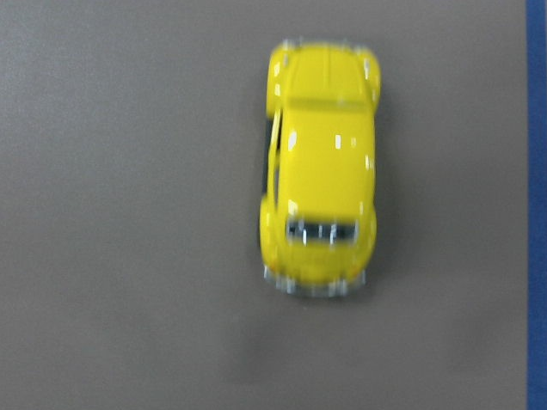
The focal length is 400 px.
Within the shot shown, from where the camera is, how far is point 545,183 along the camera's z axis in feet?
0.634

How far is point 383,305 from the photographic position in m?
0.181

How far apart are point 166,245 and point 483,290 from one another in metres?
0.147

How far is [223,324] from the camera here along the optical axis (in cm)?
17.7

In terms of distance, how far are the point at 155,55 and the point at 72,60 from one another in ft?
0.129

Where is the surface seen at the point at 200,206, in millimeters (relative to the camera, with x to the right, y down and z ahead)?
(-34, 1, 184)

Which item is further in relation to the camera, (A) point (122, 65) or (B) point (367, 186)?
(A) point (122, 65)

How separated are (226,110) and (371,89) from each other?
67 millimetres

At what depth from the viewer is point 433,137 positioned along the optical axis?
19.4 cm

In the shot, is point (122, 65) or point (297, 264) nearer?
point (297, 264)

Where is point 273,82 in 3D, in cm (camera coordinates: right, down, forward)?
(0.0, -5.3, 17.4)

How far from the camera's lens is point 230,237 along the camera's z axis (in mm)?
183

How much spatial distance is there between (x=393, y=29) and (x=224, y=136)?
102 millimetres

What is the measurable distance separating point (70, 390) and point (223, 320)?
0.233ft

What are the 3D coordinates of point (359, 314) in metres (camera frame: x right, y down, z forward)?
(0.039, 0.049, 0.180)

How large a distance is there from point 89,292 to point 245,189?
83mm

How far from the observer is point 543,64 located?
203 millimetres

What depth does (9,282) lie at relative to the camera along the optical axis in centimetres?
17.6

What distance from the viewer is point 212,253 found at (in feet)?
0.594

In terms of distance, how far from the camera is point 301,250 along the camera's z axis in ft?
0.515

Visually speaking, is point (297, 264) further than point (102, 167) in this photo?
No
